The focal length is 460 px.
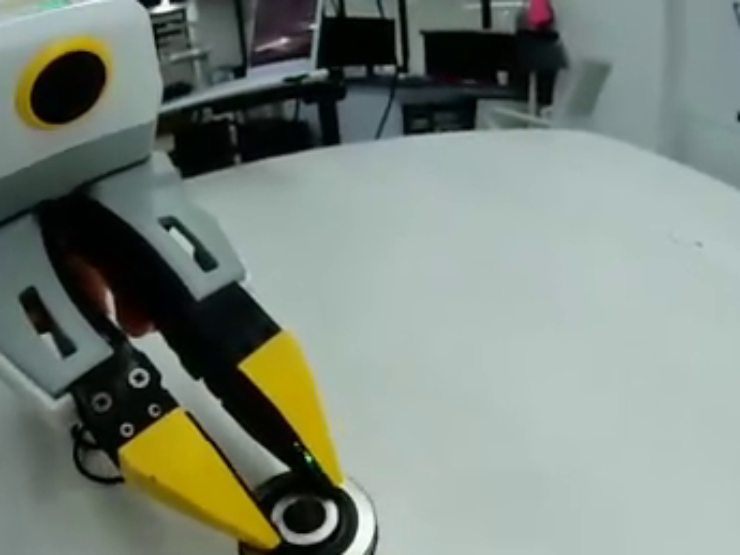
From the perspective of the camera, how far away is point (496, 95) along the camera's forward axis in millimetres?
2149

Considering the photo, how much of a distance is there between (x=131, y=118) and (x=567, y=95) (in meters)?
2.149

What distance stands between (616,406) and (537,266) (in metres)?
0.134

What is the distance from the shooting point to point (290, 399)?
0.124 m

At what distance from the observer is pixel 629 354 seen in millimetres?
218

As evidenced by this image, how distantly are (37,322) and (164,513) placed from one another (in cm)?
8.2

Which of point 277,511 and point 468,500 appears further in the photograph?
point 468,500

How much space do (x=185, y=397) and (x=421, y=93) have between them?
2.088m

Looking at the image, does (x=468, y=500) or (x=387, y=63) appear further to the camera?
(x=387, y=63)

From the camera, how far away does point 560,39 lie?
196.0 cm

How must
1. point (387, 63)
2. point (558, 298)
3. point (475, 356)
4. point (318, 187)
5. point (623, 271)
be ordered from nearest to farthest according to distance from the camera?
point (475, 356) < point (558, 298) < point (623, 271) < point (318, 187) < point (387, 63)

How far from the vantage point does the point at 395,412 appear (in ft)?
0.593

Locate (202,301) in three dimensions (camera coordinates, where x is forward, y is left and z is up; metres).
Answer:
(0.125, 0.048, -0.006)

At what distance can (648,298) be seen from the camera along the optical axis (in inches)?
10.77

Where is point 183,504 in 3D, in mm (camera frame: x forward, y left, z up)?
(99, 48, -58)

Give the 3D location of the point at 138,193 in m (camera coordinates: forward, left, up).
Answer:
(0.128, 0.071, 0.029)

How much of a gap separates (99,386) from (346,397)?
0.359 feet

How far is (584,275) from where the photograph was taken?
0.294 meters

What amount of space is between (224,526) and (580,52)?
7.815 feet

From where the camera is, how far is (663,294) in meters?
0.281

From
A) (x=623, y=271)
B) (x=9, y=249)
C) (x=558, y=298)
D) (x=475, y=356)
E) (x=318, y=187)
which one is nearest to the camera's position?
(x=9, y=249)

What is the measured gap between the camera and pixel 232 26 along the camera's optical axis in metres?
4.687

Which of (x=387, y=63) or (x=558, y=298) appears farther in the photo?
(x=387, y=63)
